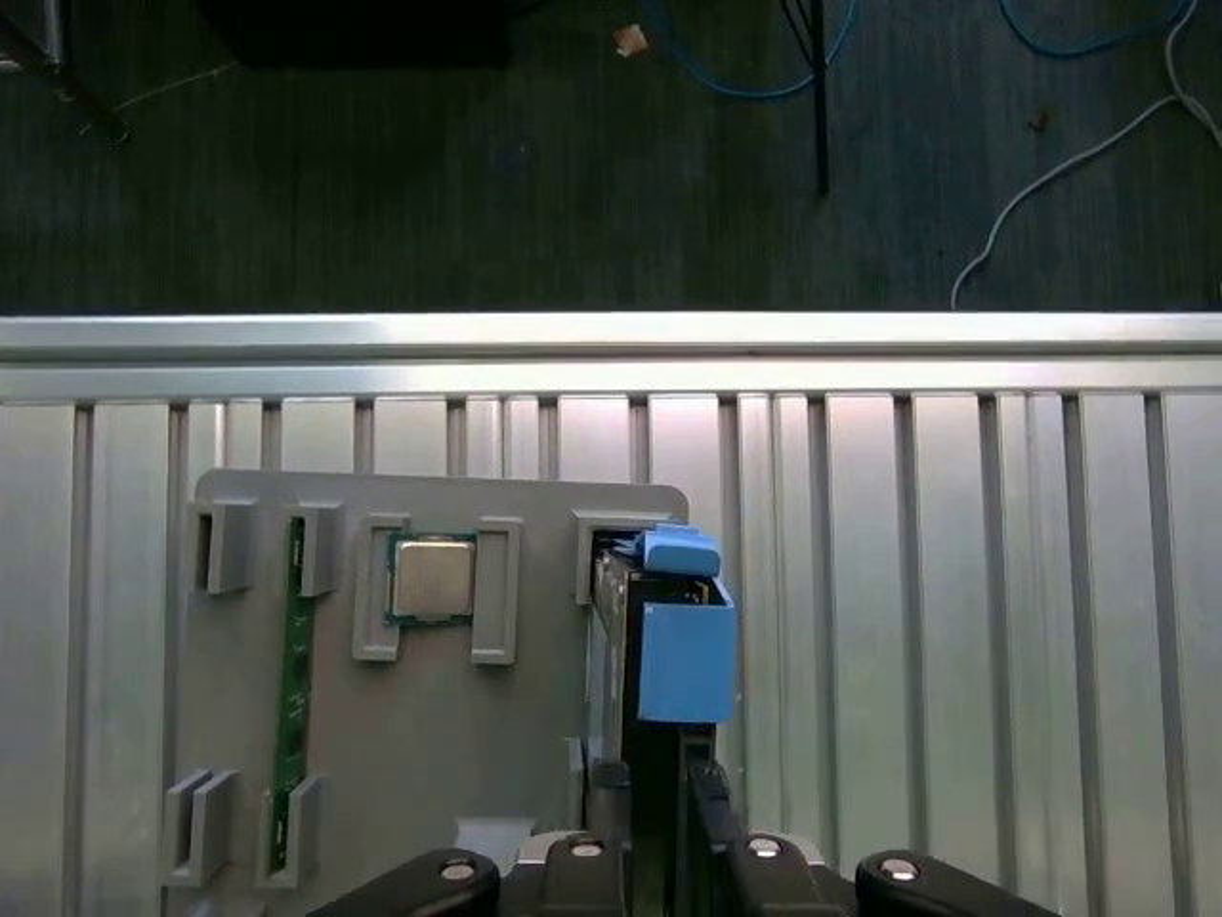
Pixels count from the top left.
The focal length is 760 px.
the CPU seen at (434, 579) how wide
Give it in centimetres. Reply in plain English.
Best guess: 3.1 cm.

depth from camera for the green memory stick seen at (296, 652)
Give it in centimetres. Reply in plain English.
The green memory stick seen at (296, 652) sits about 29.2 cm away.

Say the depth of the grey holder seen at (384, 747). Give it in centimetres. Reply in plain English.
The depth is 30.7 cm.

How far is the CPU seen at (434, 579) located from the grey holder seen at (384, 747), in centimetres? Reply in plain English.
My estimate is 7.3 cm.

Estimate the distance from the camera to the CPU seen at (434, 579). Give it in centimetres. Reply in plain English.
I'd estimate 30.3 cm.

